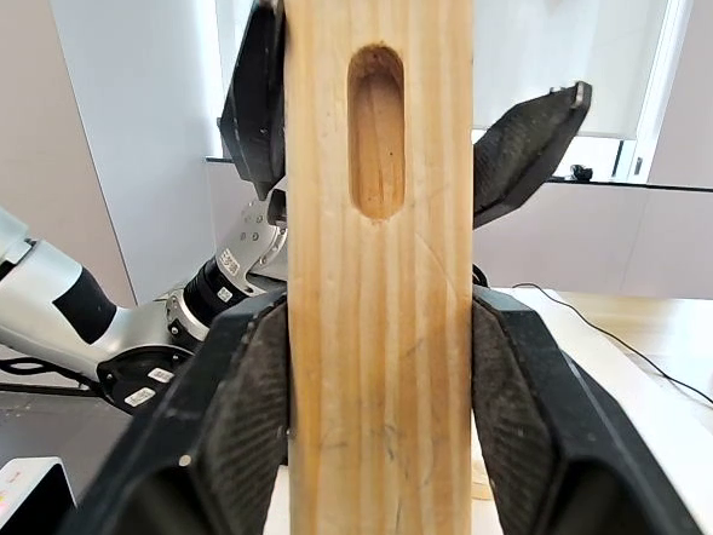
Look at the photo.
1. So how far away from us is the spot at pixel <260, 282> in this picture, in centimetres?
roughly 24.9 centimetres
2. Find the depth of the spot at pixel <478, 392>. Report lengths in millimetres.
roughly 79 millimetres
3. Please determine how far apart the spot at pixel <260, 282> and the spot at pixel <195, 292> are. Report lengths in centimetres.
roughly 6.4 centimetres
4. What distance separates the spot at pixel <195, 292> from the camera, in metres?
roughly 0.280 metres
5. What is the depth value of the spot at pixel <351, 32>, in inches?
roughly 3.4 inches
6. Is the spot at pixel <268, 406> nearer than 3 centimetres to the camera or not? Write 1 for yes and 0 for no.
0
